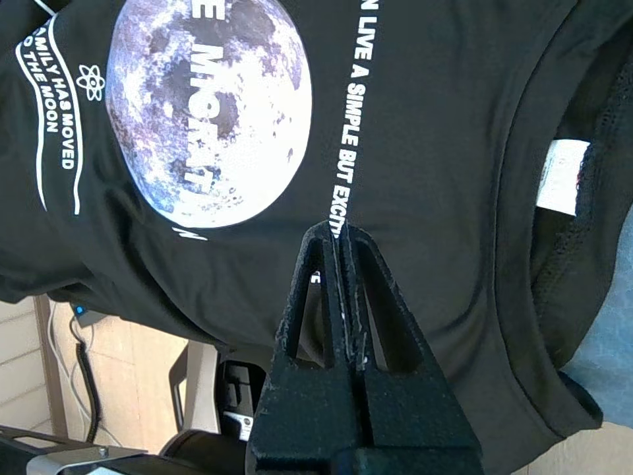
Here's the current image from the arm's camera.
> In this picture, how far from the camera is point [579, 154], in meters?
0.159 meters
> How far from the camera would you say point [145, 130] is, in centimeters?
25.7 centimeters
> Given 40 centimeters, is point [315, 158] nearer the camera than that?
yes
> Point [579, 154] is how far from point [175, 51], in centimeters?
20.4 centimeters
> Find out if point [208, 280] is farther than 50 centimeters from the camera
no
